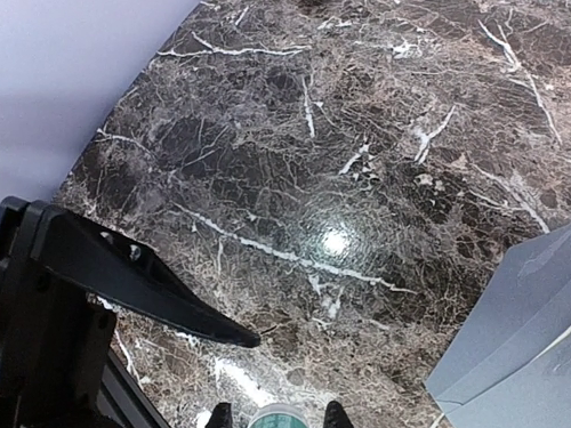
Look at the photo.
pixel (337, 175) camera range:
0.364 m
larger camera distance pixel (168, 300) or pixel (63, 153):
pixel (63, 153)
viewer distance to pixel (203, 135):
0.462 m
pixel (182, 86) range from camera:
0.521 m
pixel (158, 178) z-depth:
0.469 m
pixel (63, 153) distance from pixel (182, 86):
0.246 m
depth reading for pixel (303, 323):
0.325 m
